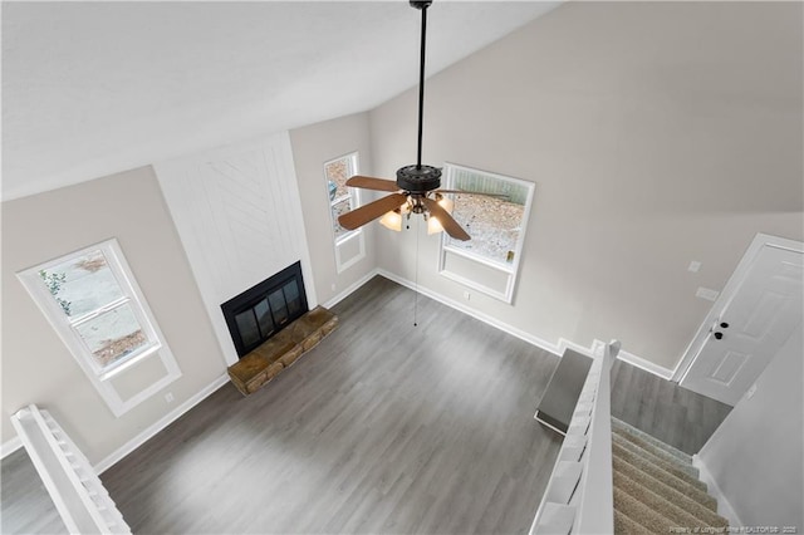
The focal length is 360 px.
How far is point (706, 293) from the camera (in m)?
3.973
